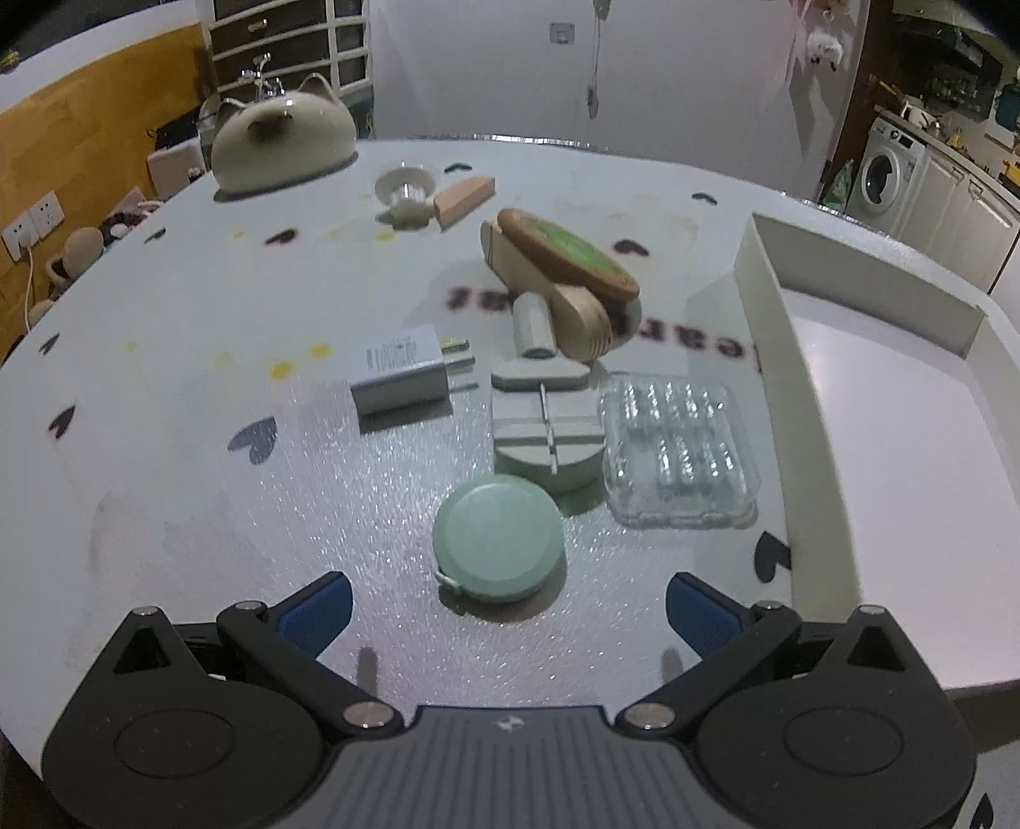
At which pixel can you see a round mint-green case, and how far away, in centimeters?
x=499, y=539, 17.6cm
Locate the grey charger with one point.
x=402, y=377
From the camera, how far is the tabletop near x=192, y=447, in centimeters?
about 21.8cm
